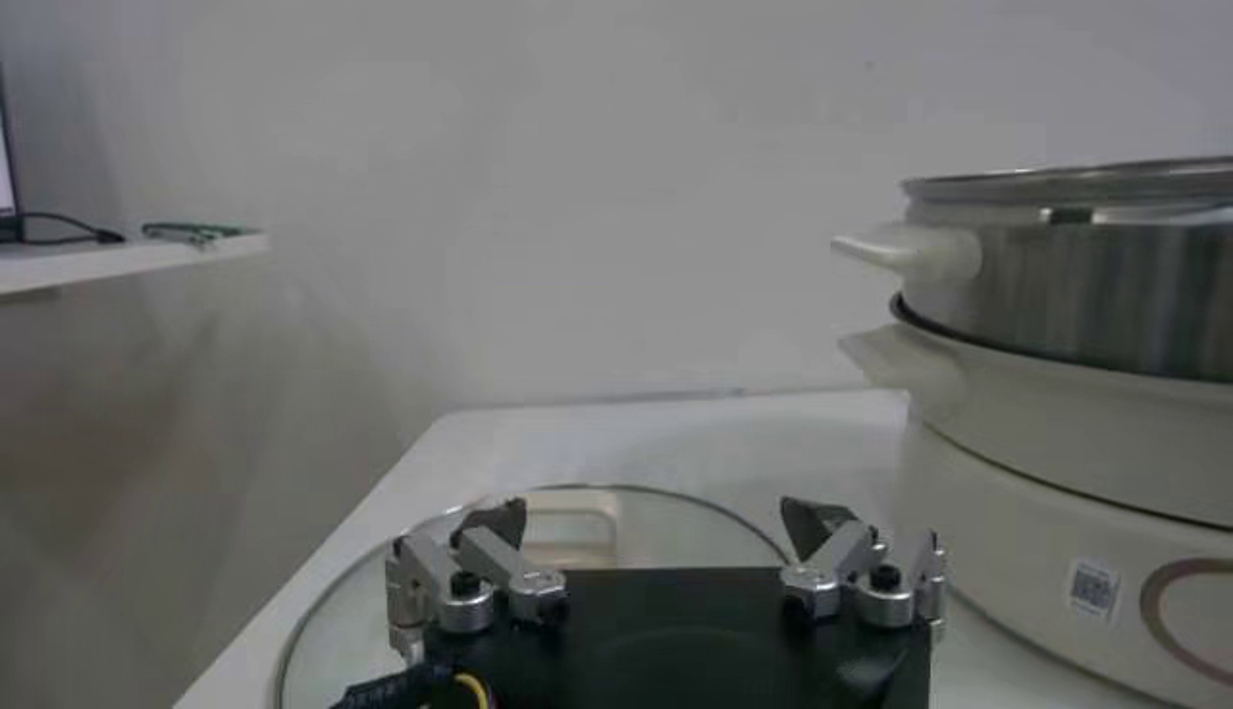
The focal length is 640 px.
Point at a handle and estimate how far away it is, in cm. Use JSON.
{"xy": [931, 255], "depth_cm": 28.3}
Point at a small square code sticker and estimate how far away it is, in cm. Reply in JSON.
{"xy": [1093, 582], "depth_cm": 25.4}
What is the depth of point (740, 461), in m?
0.53
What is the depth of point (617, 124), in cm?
61.9
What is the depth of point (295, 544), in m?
0.77
